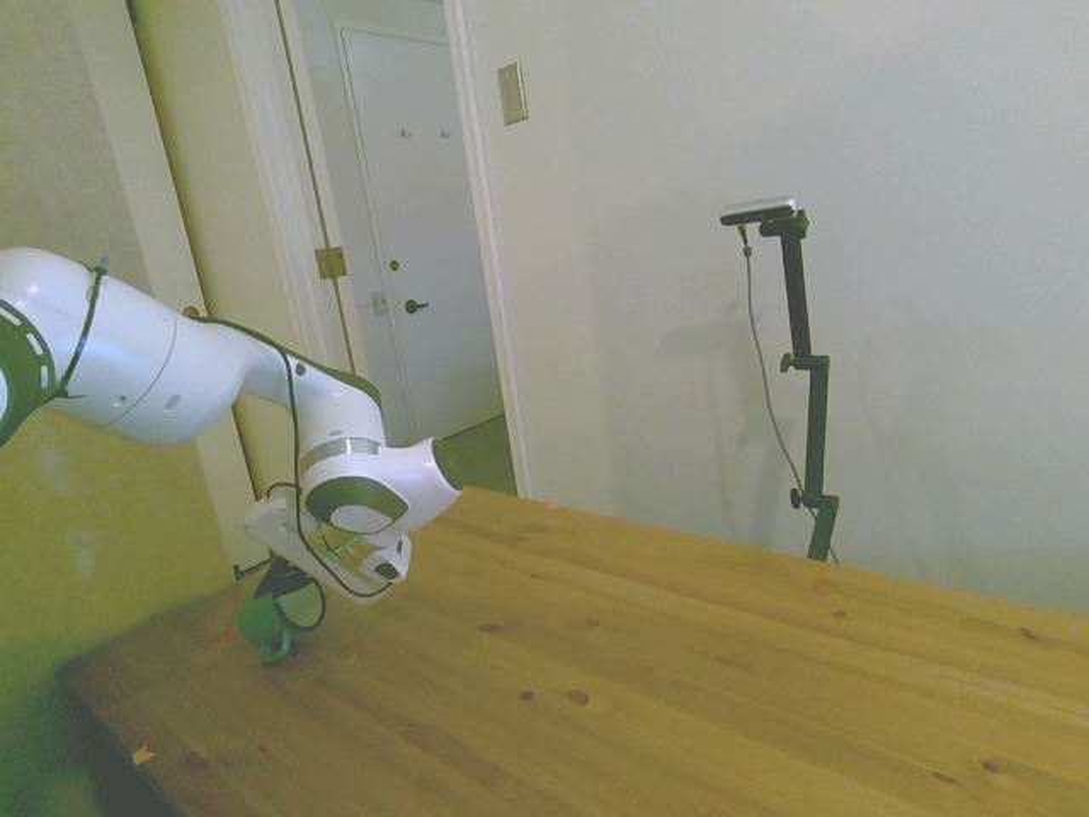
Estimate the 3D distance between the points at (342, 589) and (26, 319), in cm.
53.9
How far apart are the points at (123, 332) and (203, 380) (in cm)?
6.8
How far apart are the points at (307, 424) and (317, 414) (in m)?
0.016
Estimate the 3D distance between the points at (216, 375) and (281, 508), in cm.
28.6
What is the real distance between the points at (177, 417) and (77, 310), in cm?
10.5
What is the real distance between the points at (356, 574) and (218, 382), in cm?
39.0
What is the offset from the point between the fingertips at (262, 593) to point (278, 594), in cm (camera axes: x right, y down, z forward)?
2.5, -0.1, -1.3
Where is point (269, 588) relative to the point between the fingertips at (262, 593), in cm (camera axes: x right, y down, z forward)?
1.8, -1.2, -2.1
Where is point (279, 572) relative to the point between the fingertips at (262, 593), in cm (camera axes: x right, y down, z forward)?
3.7, -3.6, -3.7
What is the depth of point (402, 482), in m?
0.725
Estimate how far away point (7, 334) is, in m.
0.385
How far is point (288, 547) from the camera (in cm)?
82.3
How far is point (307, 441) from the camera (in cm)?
71.9
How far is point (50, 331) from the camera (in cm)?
44.2
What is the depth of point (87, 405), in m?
0.483
